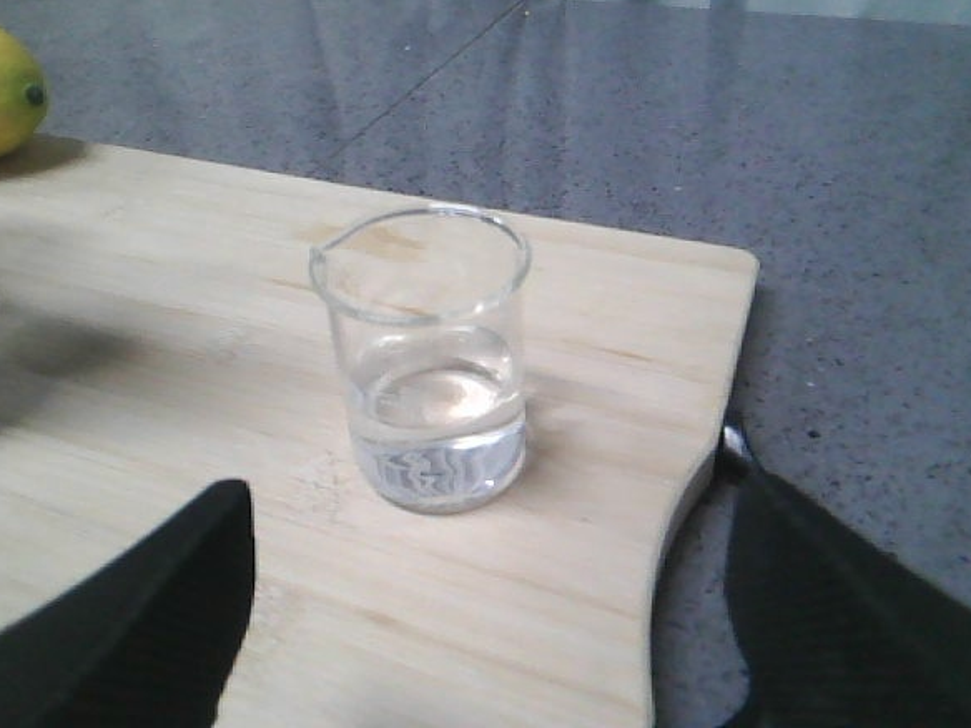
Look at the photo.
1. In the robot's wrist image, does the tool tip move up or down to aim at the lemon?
up
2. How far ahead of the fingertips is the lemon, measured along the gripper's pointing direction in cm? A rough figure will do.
25 cm
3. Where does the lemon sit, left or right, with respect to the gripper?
left
